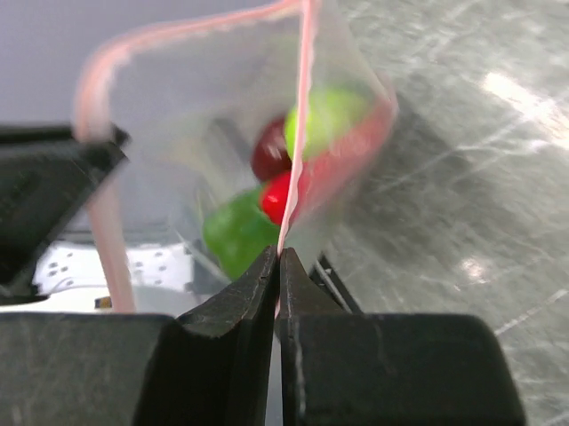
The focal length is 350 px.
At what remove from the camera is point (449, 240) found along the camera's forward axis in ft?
1.223

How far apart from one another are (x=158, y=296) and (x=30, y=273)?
0.867ft

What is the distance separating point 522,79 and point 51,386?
41.1 cm

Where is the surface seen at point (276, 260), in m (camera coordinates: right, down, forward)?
(-0.005, 0.018, 0.126)

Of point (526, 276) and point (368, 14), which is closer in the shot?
point (526, 276)

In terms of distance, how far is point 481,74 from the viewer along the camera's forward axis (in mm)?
355

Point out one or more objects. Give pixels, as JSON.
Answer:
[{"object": "food", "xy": [236, 232]}, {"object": "bag", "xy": [178, 115]}]

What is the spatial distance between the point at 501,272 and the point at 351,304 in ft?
0.601

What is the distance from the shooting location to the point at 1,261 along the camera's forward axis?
15.3 cm

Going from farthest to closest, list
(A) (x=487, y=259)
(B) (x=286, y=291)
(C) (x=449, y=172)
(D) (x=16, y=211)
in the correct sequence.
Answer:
1. (C) (x=449, y=172)
2. (A) (x=487, y=259)
3. (D) (x=16, y=211)
4. (B) (x=286, y=291)

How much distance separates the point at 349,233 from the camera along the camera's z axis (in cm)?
46.0

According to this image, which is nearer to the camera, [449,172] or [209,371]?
[209,371]

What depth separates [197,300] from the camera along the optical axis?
0.414 m

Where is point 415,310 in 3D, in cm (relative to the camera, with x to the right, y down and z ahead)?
(14.2, 11.3, 39.7)

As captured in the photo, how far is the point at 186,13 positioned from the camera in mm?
490

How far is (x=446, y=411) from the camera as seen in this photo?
29mm

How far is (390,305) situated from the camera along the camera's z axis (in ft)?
1.371

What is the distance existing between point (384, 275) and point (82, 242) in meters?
0.375
